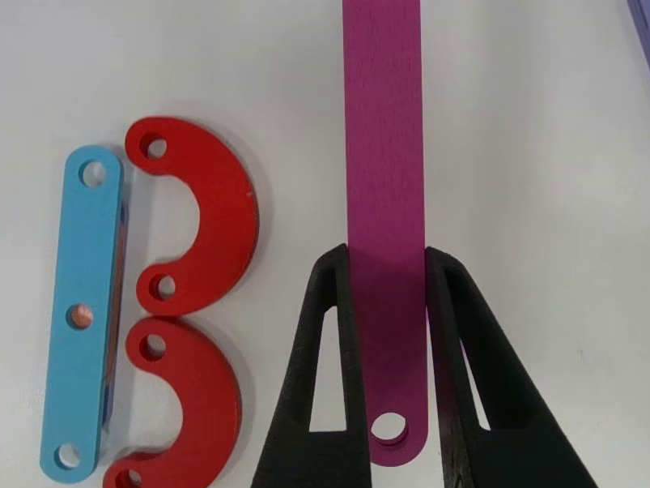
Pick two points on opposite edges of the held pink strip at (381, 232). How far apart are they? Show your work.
True size: about 1.8 cm
Endpoints: (347, 233), (424, 232)
Size in pixels = sqrt((424 - 347)^2 + (233 - 232)^2) = 77 px
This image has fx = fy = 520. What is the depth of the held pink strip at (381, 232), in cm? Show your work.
Depth = focal length * true size / size in pixels = 520 * 1.8 / 77 = 12.2 cm
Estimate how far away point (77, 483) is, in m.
0.199
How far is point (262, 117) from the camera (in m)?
0.197
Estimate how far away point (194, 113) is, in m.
0.198
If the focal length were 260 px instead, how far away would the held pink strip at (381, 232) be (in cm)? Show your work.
Depth = focal length * true size / size in pixels = 260 * 1.8 / 77 = 6.1 cm
